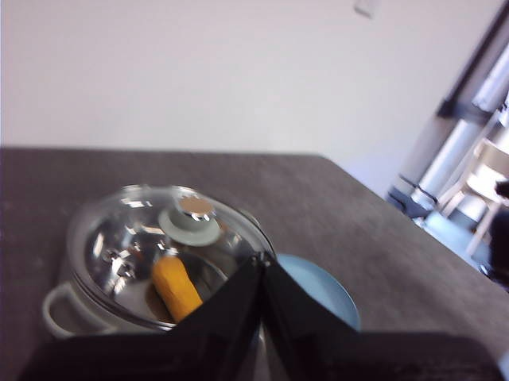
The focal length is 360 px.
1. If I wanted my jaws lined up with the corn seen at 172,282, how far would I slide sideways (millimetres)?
104 mm left
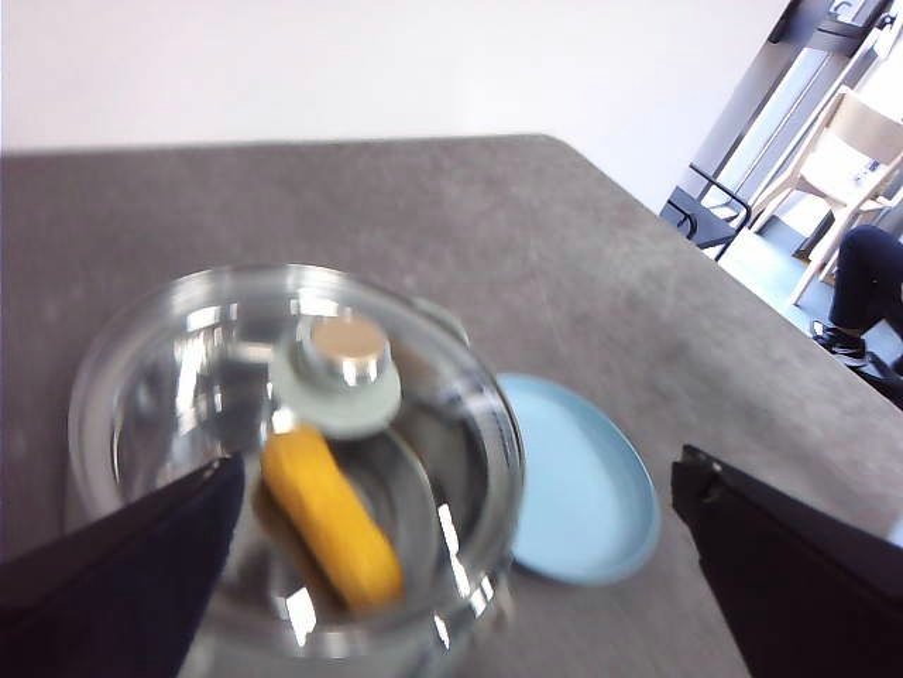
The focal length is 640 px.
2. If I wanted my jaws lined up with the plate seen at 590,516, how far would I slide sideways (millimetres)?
109 mm right
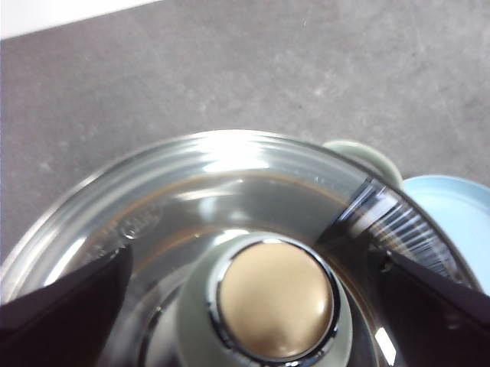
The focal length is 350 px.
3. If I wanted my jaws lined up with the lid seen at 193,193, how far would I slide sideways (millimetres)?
35 mm left
